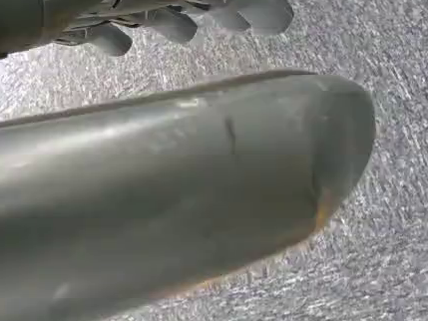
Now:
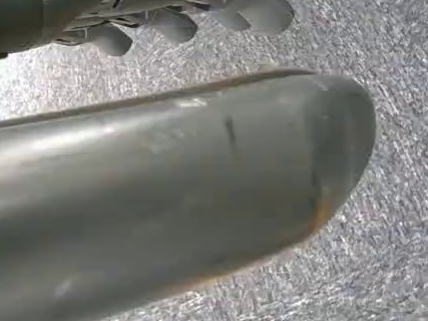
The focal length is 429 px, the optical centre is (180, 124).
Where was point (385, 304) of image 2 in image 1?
[380, 287]
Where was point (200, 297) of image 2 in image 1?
hidden
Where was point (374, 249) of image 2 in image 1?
[373, 232]
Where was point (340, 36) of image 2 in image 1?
[356, 14]
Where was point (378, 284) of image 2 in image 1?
[375, 267]
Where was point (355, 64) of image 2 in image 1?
[370, 44]
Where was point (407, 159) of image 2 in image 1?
[415, 144]
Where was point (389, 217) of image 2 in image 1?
[391, 202]
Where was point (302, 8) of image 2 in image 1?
out of view
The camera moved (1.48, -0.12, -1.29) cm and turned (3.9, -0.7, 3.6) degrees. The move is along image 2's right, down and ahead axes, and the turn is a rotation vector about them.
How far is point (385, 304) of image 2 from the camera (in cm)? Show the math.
Same point in image 1: (380, 287)
Lens distortion: small
Without the rotation = (380, 287) rotated by (-3.9, 0.7, -3.6) degrees = (403, 309)
Parallax in x = 403 - 385 = 18 px
Pixels from centre = 403 - 180 = 223 px
Depth = (focal length * move right - pixels from centre * move ahead) / parallax = (429 * 1.48 - 223 * (-1.29)) / 18 = (634.92 - (-287.67)) / 18 = 922.59 / 18 = 51.3 cm
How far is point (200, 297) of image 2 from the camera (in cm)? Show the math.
Same point in image 1: hidden, so can't triangulate
Depth ≈ 68.0 cm
